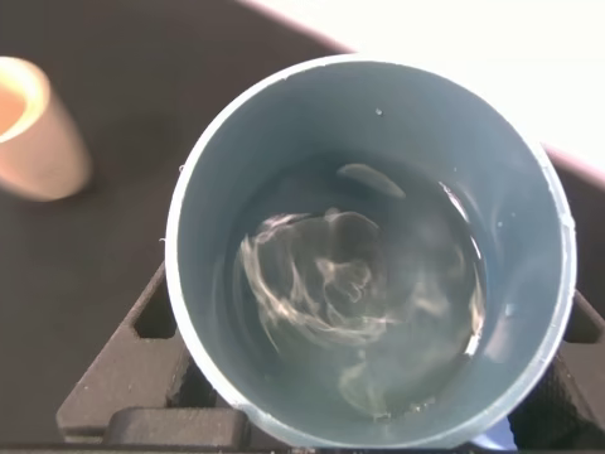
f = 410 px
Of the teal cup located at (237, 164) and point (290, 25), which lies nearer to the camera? The teal cup located at (237, 164).
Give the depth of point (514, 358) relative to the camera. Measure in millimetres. Approximately 79 millimetres.
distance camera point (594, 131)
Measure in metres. Approximately 0.384 metres.
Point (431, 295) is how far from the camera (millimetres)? Approximately 125 millimetres.
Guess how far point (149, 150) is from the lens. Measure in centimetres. Approximately 40.4 centimetres.
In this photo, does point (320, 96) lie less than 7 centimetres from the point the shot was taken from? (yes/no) No.
